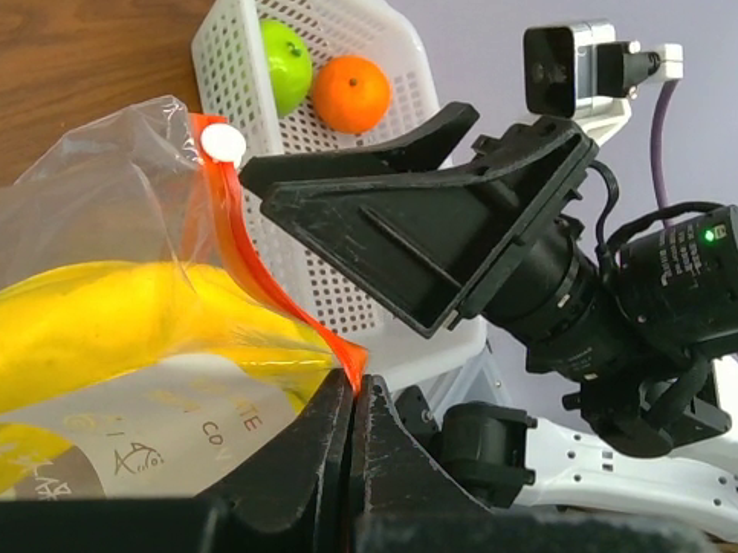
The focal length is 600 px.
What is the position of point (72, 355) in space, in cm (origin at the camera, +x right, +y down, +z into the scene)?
(-6.8, 1.8, 13.9)

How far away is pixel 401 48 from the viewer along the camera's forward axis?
23.99 inches

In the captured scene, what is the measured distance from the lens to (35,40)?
0.392 meters

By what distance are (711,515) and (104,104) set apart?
0.547m

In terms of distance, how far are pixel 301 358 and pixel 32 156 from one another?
315 mm

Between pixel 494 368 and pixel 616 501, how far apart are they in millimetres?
353

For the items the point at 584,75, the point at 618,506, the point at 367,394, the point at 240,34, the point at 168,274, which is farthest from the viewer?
the point at 618,506

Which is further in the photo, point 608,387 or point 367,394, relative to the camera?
point 608,387

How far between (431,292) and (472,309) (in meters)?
0.023

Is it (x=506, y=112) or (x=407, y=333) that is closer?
(x=407, y=333)

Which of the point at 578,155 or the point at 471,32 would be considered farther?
the point at 471,32

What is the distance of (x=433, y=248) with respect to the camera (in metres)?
0.231

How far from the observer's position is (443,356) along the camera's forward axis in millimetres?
515

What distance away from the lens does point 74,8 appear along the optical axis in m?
0.420

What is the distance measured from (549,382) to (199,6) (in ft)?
1.982

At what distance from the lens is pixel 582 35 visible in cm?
25.5

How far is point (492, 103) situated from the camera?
0.672m

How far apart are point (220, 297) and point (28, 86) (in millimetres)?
320

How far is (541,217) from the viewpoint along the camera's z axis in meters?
0.231

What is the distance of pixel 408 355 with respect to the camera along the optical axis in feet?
1.678

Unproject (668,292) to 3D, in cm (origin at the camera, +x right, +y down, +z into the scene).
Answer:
(13.4, 0.7, 25.9)

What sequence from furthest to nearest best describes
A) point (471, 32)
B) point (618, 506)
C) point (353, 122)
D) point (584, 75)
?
point (471, 32) → point (353, 122) → point (618, 506) → point (584, 75)

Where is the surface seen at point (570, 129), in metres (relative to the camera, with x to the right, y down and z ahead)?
(0.076, -0.056, 0.222)
